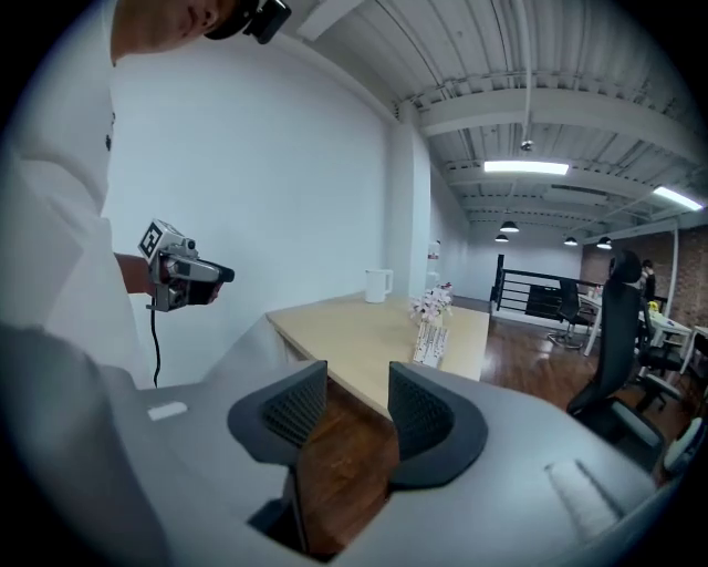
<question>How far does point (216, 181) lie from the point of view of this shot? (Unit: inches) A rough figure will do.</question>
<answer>25 inches</answer>
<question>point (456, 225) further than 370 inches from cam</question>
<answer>Nope</answer>
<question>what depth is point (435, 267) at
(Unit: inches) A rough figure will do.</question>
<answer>92 inches</answer>
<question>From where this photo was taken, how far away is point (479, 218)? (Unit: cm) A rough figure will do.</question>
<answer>420 centimetres</answer>
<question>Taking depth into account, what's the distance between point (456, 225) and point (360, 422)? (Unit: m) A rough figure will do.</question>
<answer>4.50 metres</answer>
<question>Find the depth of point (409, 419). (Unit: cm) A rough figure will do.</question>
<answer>8 centimetres</answer>
